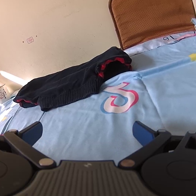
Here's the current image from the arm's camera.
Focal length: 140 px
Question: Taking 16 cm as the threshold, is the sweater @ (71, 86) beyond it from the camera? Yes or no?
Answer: Yes

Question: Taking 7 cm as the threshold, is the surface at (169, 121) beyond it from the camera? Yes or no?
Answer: Yes

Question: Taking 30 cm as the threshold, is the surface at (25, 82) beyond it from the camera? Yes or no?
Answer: Yes

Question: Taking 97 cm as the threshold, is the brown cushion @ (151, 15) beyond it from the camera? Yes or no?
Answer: No

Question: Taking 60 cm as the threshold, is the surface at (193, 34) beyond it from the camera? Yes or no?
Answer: No

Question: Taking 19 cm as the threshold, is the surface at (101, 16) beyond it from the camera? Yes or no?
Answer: Yes

